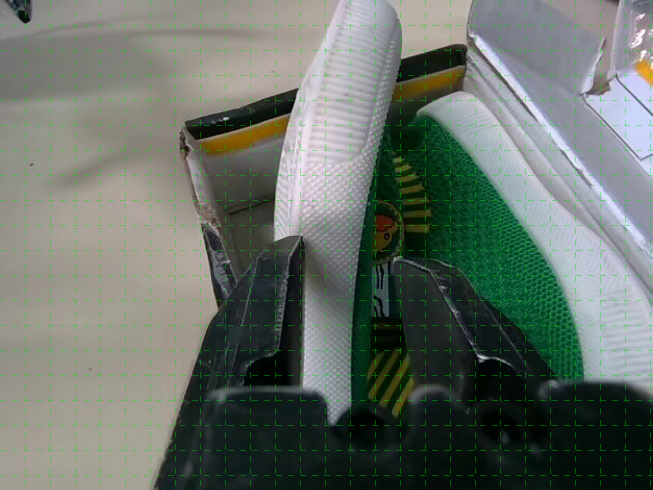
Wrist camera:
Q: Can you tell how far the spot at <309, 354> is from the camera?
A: 0.107 m
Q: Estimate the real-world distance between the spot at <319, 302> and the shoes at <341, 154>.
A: 0.039 m
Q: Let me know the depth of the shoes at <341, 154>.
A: 0.105 m
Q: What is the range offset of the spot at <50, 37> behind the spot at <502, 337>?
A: 0.212 m
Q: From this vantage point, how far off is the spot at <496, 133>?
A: 0.147 m
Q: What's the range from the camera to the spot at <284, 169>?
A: 0.120 m
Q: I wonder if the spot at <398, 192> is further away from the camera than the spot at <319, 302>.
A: Yes
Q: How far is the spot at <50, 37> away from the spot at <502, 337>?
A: 0.347 m
